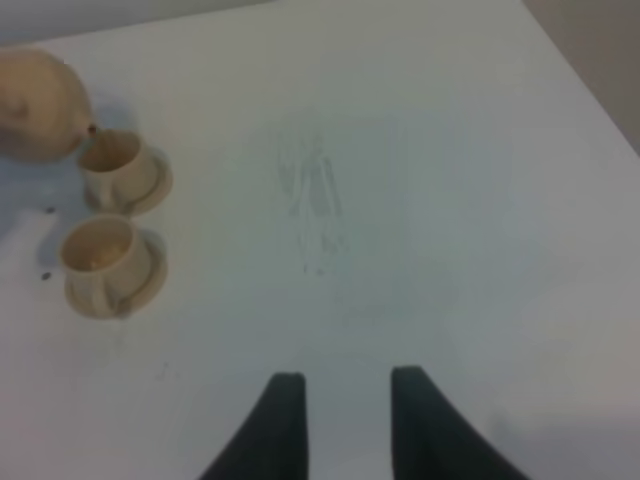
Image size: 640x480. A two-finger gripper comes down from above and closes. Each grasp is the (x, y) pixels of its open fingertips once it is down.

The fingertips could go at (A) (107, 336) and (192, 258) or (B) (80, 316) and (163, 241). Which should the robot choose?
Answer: B

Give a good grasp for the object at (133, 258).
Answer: [[57, 291], [160, 238]]

